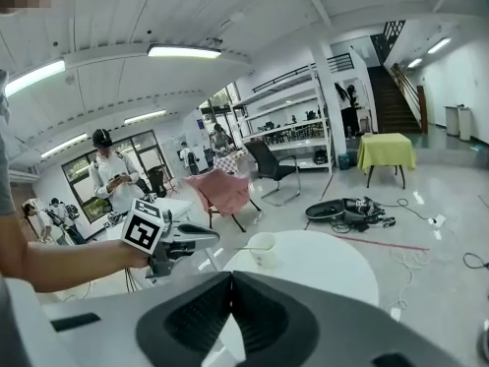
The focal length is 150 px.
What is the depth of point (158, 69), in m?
2.087
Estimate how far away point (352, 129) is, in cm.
351.4
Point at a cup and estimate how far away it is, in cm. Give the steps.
Pixel: (263, 243)
Opposite edges: (260, 234), (263, 267)
Size in the image = sqrt((263 - 260)^2 + (267 - 234)^2) = 33 px
True size ≈ 11.1 cm
Depth = focal length * true size / size in the image = 150 * 11.1 / 33 = 50.5 cm
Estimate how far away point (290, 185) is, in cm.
255.7
